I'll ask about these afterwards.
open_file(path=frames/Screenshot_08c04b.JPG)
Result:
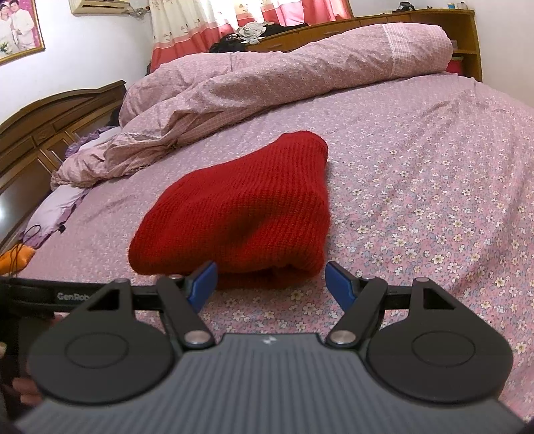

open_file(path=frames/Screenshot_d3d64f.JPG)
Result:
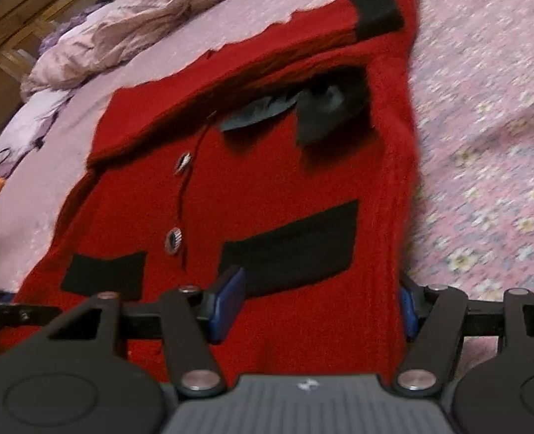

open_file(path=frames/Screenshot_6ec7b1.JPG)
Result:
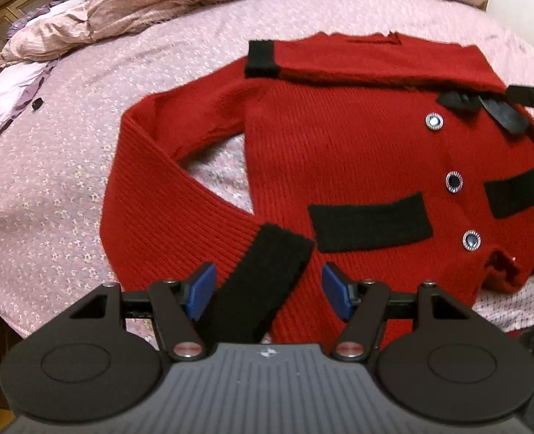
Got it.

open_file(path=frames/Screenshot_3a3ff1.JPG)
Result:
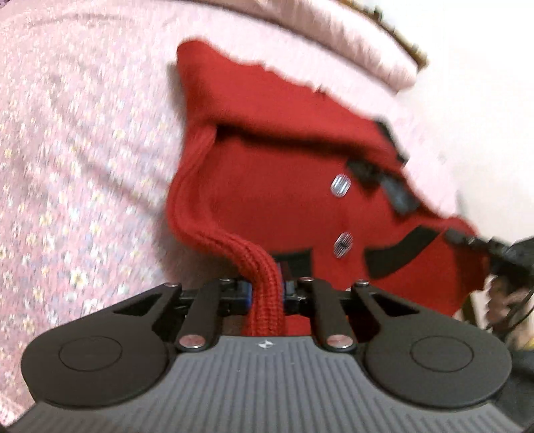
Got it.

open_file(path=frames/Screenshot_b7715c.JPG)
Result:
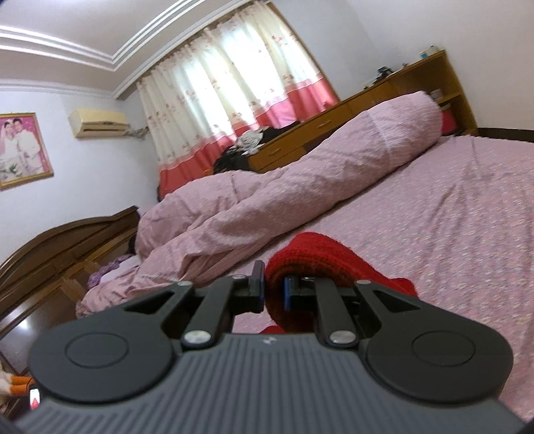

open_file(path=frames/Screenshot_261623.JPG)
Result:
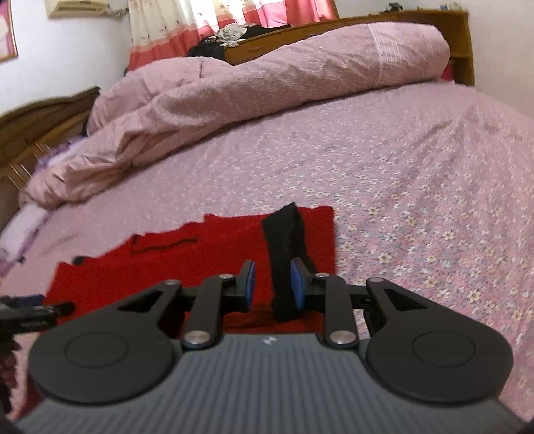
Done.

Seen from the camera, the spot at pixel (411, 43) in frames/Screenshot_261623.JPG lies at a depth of 20 inches.
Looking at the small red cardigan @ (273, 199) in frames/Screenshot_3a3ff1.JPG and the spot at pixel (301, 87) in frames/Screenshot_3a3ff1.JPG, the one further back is the spot at pixel (301, 87) in frames/Screenshot_3a3ff1.JPG.
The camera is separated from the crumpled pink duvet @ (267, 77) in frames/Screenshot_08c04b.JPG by 27 inches.
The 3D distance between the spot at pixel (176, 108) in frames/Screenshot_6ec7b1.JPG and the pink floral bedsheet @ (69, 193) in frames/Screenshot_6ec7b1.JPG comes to 7 inches.
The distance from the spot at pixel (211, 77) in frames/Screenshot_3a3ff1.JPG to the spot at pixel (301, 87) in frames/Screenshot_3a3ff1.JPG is 8 inches.
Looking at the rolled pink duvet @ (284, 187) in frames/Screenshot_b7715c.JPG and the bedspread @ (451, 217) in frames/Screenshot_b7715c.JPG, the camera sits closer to the bedspread.
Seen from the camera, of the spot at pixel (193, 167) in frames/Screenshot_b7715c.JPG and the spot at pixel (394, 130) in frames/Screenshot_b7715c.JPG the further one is the spot at pixel (193, 167) in frames/Screenshot_b7715c.JPG.
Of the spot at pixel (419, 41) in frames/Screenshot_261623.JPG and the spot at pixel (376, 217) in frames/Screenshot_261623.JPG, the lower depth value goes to the spot at pixel (376, 217) in frames/Screenshot_261623.JPG.
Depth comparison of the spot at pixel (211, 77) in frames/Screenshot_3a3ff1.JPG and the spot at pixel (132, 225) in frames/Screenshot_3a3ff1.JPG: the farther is the spot at pixel (211, 77) in frames/Screenshot_3a3ff1.JPG.
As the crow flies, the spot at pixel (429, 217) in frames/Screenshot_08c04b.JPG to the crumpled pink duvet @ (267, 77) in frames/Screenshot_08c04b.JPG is 25 inches.
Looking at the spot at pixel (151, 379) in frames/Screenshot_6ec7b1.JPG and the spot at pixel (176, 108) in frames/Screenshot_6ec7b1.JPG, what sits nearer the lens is the spot at pixel (151, 379) in frames/Screenshot_6ec7b1.JPG.
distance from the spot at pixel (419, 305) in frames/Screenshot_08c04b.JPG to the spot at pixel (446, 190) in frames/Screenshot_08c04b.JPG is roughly 10 inches
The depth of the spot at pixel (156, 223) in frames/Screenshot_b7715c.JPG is 52 inches.
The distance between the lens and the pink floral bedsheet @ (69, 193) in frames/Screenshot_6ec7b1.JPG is 11 inches.
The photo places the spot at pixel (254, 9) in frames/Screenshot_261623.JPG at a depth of 79 inches.
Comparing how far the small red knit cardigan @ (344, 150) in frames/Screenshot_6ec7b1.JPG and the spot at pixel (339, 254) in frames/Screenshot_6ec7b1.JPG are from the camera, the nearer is the spot at pixel (339, 254) in frames/Screenshot_6ec7b1.JPG.
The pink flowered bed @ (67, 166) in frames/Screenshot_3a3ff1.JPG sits 6 inches from the camera.
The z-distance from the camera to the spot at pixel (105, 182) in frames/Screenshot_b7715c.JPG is 79 inches.
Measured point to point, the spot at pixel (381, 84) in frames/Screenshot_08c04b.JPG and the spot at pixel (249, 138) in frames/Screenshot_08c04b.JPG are 18 inches apart.
